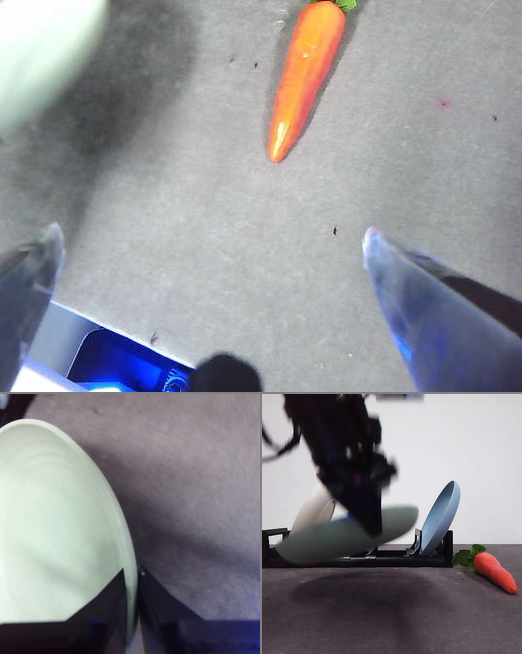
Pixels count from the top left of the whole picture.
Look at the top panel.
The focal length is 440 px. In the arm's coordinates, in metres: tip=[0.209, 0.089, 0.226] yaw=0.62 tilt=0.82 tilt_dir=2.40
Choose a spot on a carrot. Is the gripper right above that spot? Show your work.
Carrot: pixel (305, 79)
Spot straight below the gripper: (276, 309)
Offset right in the picture ≈ 0.034 m
Offset up in the picture ≈ 0.171 m
Picture right, in the arm's axes = (cos(yaw), sin(yaw)) = (cos(0.62), sin(0.62)) = (0.814, 0.581)
Picture up, in the arm's axes = (-sin(yaw), cos(yaw)) = (-0.581, 0.814)
Move = offset right · picture right + offset up · picture up = 0.034 · (0.814, 0.581) + 0.171 · (-0.581, 0.814) = (-0.072, 0.159) m
Goal = tip + move = (0.209, 0.089) + (-0.072, 0.159) = (0.137, 0.248) m
Length of the move = √((-0.072)² + 0.159²) = 0.175 m
Lined up (within 0.02 m)? 0.175 ≥ 0.02, so no
